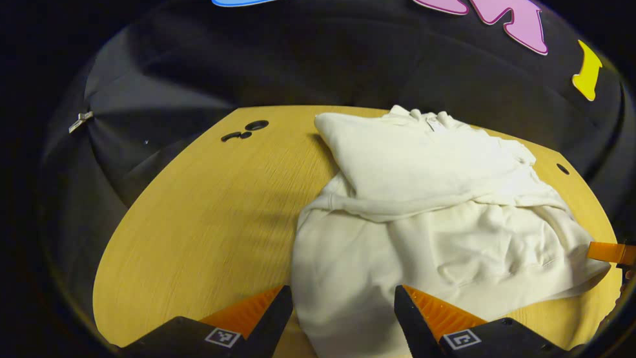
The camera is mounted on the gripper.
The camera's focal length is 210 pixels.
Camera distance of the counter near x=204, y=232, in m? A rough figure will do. 0.21 m
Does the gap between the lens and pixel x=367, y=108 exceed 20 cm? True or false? true
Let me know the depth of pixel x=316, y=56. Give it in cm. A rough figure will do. 38 cm
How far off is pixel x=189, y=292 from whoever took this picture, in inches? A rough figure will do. 6 in
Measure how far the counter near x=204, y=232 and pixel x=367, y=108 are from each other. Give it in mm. 463 mm
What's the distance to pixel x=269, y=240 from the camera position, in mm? 198 mm
